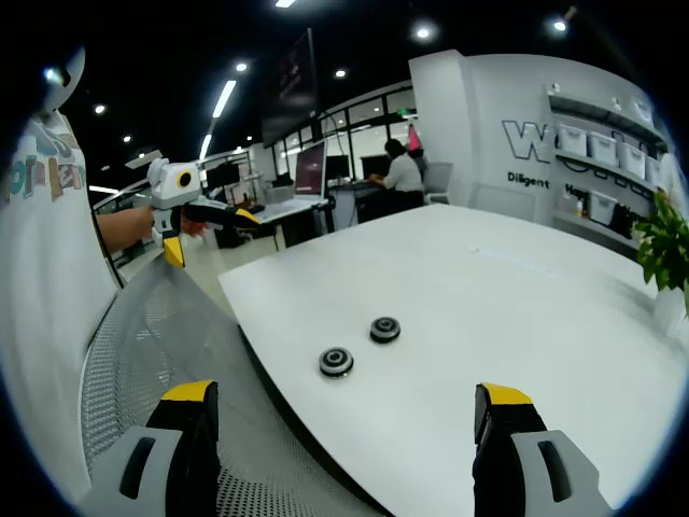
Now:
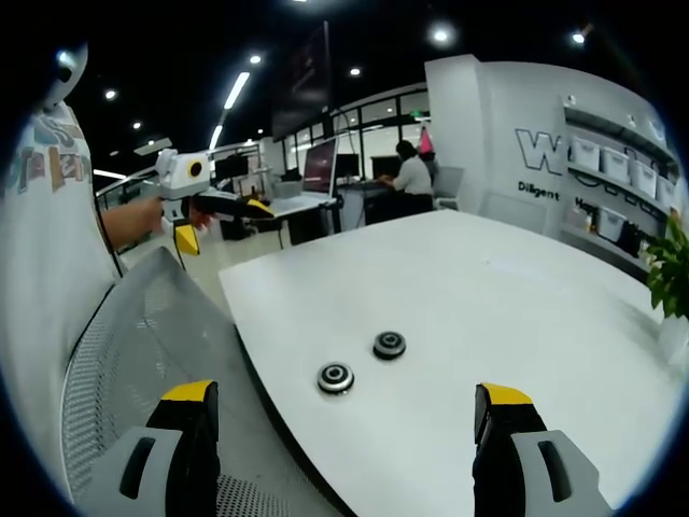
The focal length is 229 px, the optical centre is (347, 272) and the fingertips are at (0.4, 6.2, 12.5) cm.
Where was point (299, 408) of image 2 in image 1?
[304, 393]
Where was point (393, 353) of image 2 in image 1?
[389, 337]
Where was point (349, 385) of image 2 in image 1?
[349, 367]
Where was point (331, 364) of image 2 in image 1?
[331, 349]
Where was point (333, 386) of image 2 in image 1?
[334, 368]
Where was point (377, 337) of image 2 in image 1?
[373, 323]
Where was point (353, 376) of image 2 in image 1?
[352, 359]
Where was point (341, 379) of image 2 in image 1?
[341, 362]
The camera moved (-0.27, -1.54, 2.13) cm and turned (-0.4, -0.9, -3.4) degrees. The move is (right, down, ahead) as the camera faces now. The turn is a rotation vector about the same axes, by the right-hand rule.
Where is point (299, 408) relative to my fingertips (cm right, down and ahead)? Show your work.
In image 1: (304, 393)
Lens distortion: too large to triangulate
Depth by eye ≈ 22.4 cm
Right of the camera ≈ -5.5 cm
Down from the camera ≈ 15.6 cm
From the fingertips = (right, down, depth) - fingertips = (-5.5, 15.6, 22.4) - (0.4, 6.2, 12.5) = (-5.9, 9.4, 9.9) cm
Is that point where the fingertips would close? no
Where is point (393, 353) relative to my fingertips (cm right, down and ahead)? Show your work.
In image 1: (389, 337)
Lens distortion: too large to triangulate
Depth by eye ≈ 27.7 cm
Right of the camera ≈ 5.9 cm
Down from the camera ≈ 10.5 cm
From the fingertips = (right, down, depth) - fingertips = (5.9, 10.5, 27.7) - (0.4, 6.2, 12.5) = (5.5, 4.3, 15.2) cm
Is that point where the fingertips would close? no
